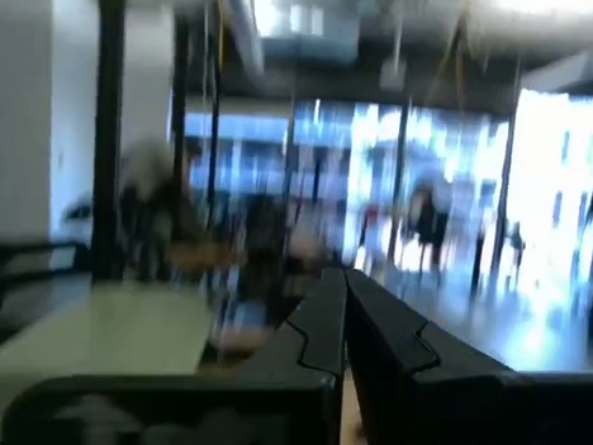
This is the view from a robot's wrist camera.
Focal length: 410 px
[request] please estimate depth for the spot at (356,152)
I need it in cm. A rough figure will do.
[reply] 390 cm
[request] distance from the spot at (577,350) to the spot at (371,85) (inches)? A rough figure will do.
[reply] 111 in
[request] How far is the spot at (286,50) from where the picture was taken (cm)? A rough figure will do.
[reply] 382 cm
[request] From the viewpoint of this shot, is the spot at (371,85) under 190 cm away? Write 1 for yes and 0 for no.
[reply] 0
